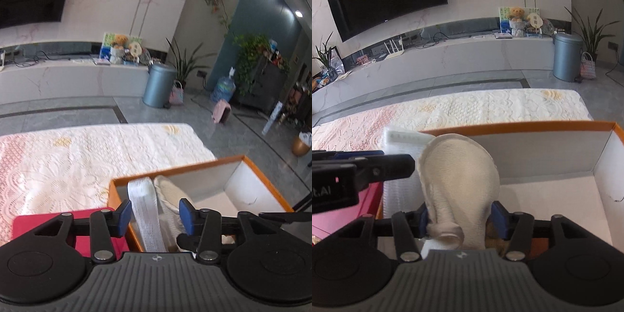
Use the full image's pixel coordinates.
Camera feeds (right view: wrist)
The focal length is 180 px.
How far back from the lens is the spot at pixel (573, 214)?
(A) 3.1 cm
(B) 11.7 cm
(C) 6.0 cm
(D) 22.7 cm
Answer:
D
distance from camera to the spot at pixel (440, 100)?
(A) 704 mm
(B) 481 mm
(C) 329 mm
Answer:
B
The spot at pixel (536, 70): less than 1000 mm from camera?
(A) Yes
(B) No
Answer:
B
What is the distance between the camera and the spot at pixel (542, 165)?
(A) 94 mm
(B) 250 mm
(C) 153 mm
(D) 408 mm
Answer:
B
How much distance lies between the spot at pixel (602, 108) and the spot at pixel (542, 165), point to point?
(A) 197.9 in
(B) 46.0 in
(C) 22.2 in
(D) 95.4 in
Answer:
B
